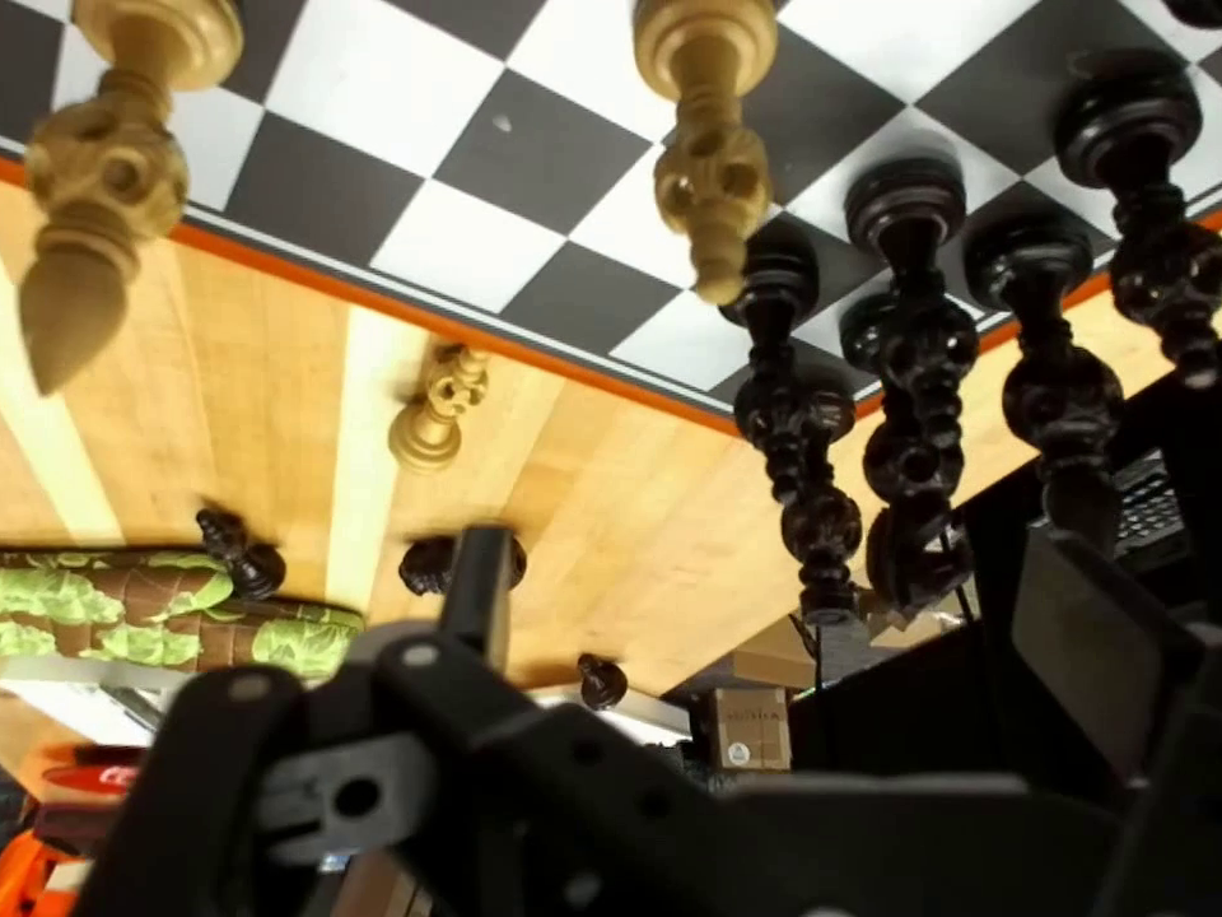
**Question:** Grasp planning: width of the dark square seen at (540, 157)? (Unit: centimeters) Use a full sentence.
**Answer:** The dark square seen at (540, 157) has a width of 3.7 centimeters.

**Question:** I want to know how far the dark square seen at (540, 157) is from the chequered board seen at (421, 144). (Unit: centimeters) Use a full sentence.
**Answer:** The direct distance between the dark square seen at (540, 157) and the chequered board seen at (421, 144) works out to 2.8 centimeters.

